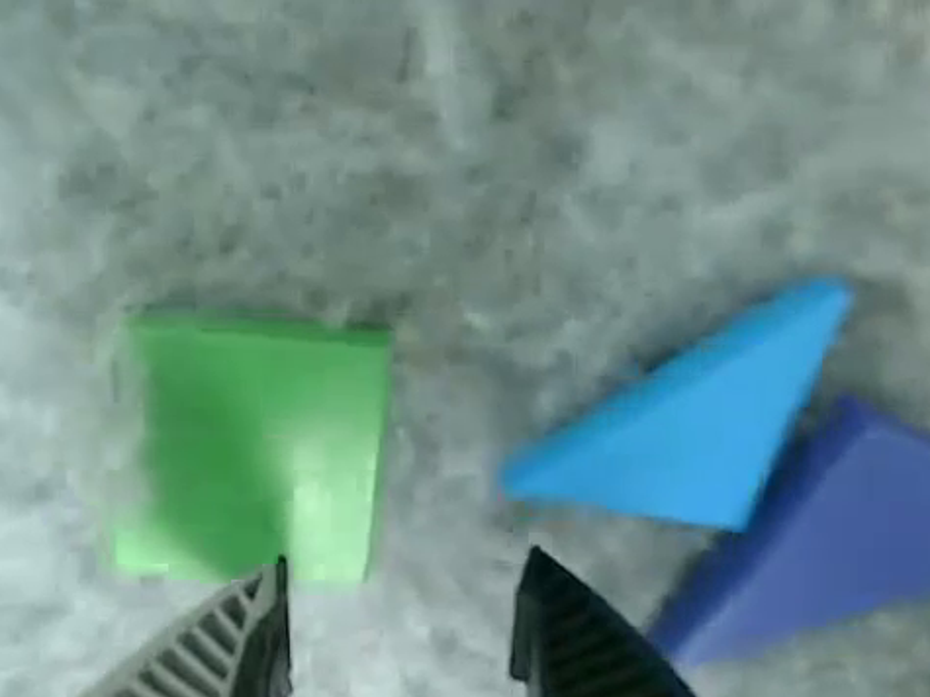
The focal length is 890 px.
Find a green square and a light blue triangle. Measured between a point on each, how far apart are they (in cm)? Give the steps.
Green square: pixel (253, 449), depth ~ 11.2 cm
Light blue triangle: pixel (680, 433), depth ~ 10.9 cm
Gap in the image plane ~ 5.3 cm
Depth gap = 11.2 - 10.9 = 0.3 cm
Straight-line distance = sqrt(gap in the image plane**2 + depth gap**2) = sqrt(5.3**2 + 0.3**2) = 5.3 cm
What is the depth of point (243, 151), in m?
0.10
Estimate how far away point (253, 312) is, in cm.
10.6
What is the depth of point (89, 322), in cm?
10.6
